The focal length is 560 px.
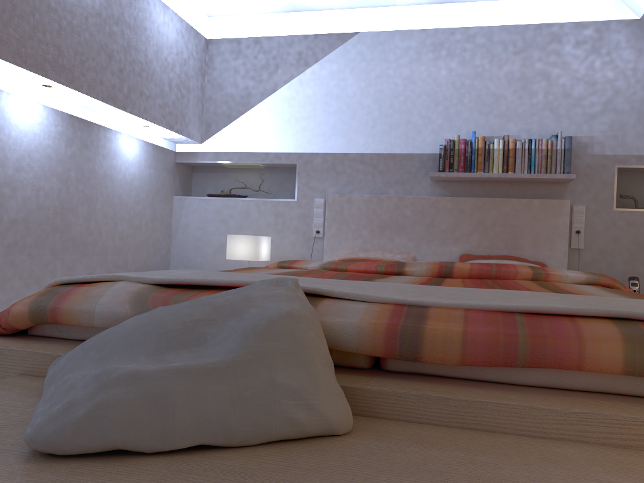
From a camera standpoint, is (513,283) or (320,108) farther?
(320,108)

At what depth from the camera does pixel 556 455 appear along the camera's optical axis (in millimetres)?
862

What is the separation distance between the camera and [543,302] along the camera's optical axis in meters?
1.21

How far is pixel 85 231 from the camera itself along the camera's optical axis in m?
3.44

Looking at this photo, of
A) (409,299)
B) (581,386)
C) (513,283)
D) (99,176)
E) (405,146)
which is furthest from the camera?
(405,146)

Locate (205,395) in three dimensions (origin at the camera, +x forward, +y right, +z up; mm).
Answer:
(825, -173, -227)

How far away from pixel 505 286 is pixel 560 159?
77.1 inches

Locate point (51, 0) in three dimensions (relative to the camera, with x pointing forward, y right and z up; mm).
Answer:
(2770, -1342, 1198)

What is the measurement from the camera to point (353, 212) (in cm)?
400

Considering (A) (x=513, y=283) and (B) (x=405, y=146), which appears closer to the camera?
(A) (x=513, y=283)

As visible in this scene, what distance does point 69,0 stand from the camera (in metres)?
2.89

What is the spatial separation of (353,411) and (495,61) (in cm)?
346

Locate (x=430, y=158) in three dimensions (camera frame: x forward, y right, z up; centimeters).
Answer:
(398, 77, 59)

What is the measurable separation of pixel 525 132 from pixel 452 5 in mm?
1050

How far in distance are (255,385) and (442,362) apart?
392 mm

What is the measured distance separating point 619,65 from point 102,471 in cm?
401

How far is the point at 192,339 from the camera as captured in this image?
94 cm

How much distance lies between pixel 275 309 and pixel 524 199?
10.2 feet

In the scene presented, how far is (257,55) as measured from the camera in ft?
14.2

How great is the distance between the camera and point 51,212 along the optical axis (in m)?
3.15

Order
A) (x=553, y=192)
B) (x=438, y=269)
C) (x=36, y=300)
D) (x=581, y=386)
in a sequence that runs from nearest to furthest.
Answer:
(x=581, y=386) < (x=36, y=300) < (x=438, y=269) < (x=553, y=192)

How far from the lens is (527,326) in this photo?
42.6 inches
